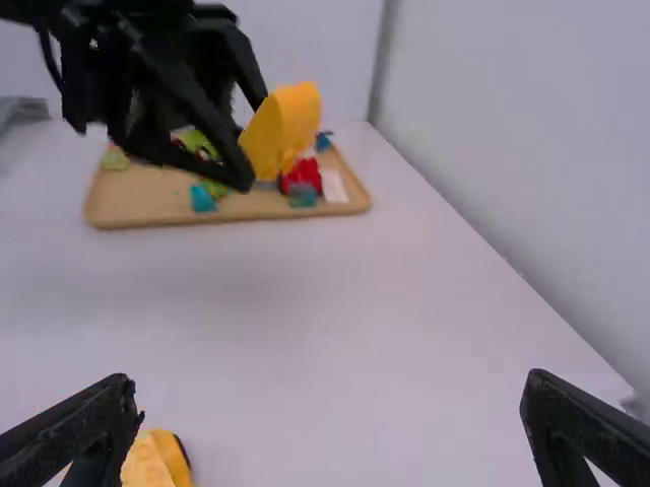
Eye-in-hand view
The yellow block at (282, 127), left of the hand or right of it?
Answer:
With respect to the fingers, the yellow block at (282, 127) is located on the left.
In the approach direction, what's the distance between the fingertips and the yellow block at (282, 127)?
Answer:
The remaining forward travel before the fingers are even with the yellow block at (282, 127) is 0.129 meters.
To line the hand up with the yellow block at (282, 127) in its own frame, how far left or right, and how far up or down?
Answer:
The in-plane displacement from the gripper axis to the yellow block at (282, 127) amounts to 0.022 meters to the left and 0.041 meters up.
